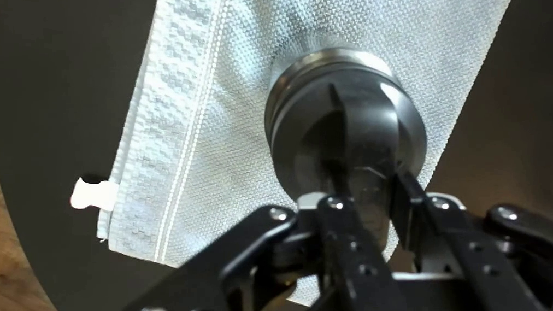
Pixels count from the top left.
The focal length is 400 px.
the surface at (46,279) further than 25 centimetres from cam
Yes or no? Yes.
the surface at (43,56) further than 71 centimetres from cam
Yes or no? No.
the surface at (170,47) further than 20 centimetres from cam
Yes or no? Yes.
